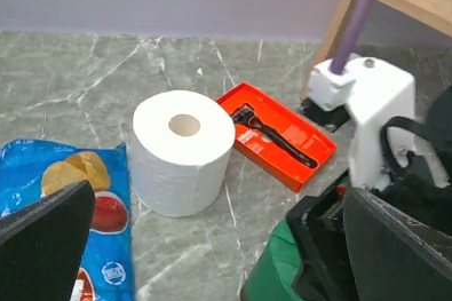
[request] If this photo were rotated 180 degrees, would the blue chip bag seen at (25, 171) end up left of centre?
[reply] no
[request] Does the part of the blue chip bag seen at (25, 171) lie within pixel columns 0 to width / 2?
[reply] yes
